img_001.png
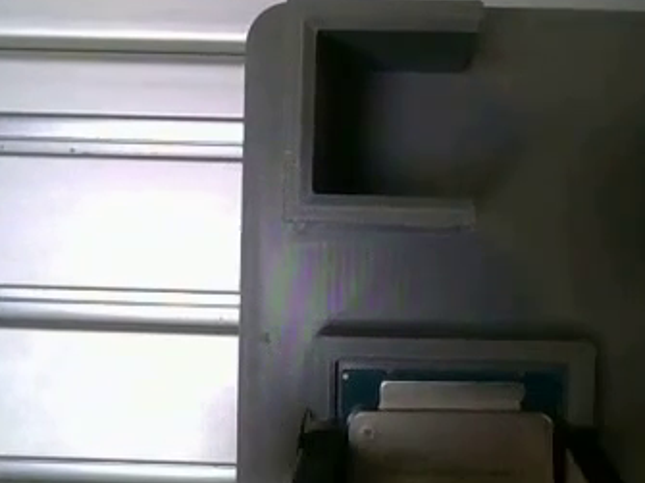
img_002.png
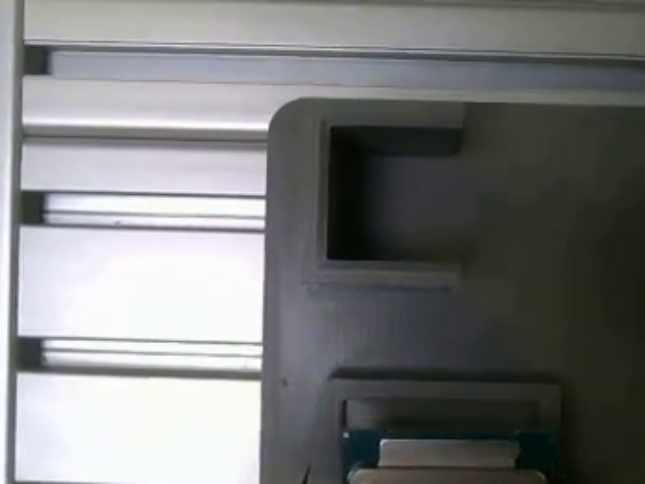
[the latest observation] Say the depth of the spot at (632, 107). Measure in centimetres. approx. 18.6 cm
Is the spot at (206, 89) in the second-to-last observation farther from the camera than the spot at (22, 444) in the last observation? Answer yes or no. no
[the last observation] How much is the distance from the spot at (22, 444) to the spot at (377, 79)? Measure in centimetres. approx. 13.8 cm
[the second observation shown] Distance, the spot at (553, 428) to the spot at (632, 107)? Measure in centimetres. approx. 8.5 cm
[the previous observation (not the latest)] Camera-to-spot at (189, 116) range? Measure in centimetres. approx. 17.6 cm
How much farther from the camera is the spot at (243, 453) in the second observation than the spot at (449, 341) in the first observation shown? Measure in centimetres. 4.3 cm
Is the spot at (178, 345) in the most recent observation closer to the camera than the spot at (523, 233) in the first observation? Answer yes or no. no
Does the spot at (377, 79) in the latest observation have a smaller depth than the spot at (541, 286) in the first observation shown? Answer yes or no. no
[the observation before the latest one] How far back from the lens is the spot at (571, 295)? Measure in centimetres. approx. 16.2 cm
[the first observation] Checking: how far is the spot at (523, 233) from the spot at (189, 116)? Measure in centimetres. approx. 7.9 cm
